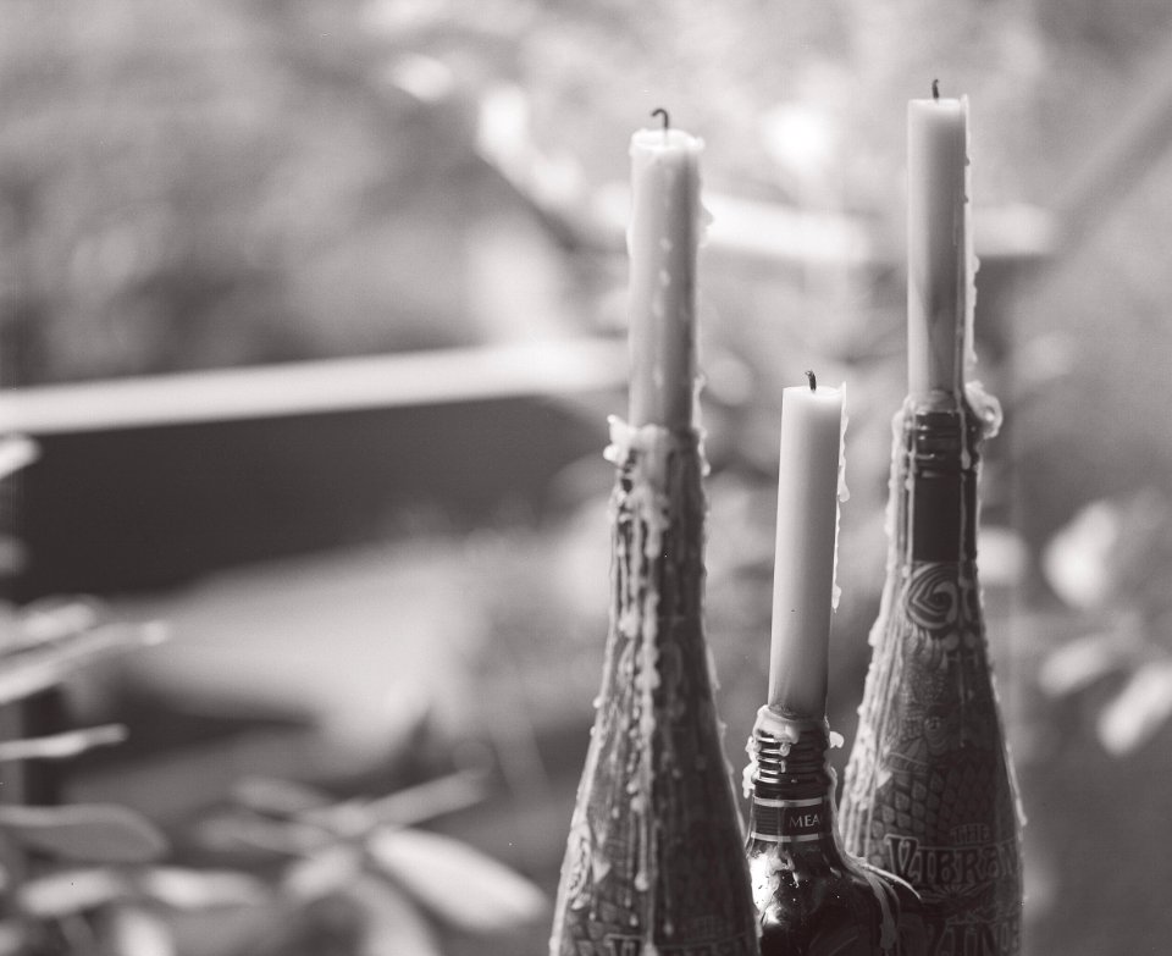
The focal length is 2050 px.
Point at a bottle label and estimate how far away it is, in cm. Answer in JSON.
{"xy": [791, 819], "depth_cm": 73.8}
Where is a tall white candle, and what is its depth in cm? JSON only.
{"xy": [805, 548], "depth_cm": 74.6}
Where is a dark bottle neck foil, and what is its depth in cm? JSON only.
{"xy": [939, 479], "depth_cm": 78.2}
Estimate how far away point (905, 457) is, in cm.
79.3
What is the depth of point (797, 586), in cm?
75.0
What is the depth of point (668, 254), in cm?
67.8
